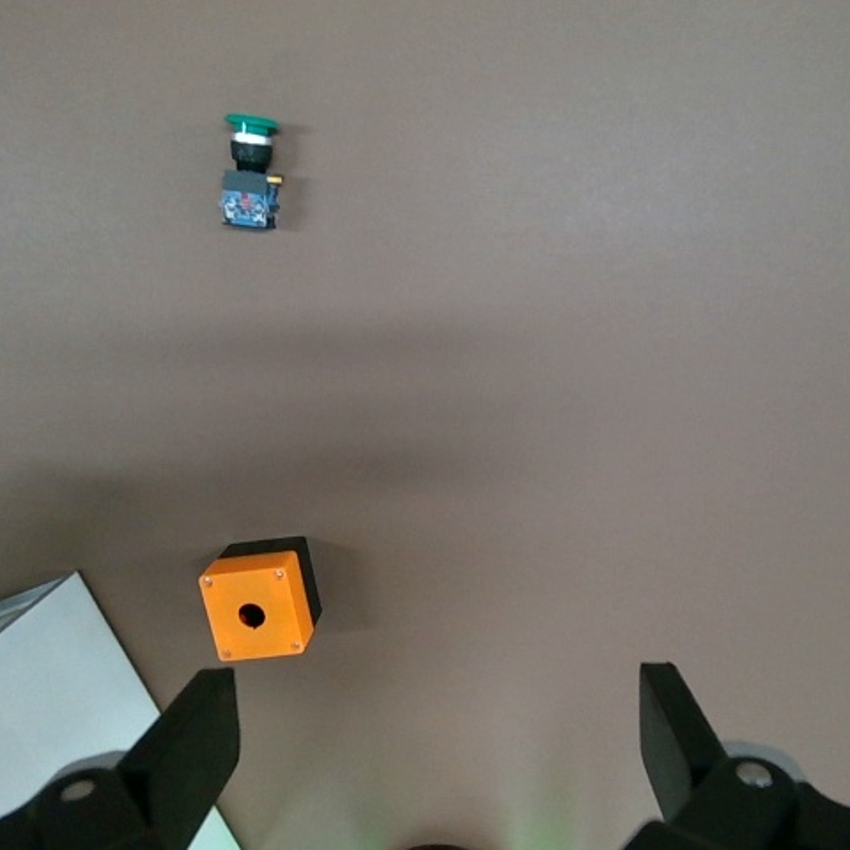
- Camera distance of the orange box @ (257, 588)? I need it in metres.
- From the lens, the orange box @ (257, 588) is about 0.550 m away.
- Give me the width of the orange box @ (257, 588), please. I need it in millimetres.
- The orange box @ (257, 588) measures 88 mm across.
